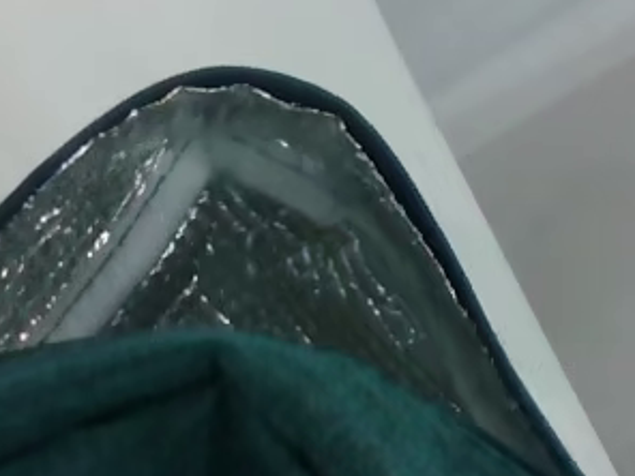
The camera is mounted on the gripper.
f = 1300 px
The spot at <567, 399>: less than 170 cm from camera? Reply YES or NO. YES.
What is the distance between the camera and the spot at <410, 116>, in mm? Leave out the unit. 828
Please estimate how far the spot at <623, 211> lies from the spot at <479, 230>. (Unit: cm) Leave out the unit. 79.3
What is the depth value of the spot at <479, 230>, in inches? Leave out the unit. 32.7
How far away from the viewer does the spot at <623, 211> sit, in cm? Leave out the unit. 157.9
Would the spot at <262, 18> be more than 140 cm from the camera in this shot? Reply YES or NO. NO.
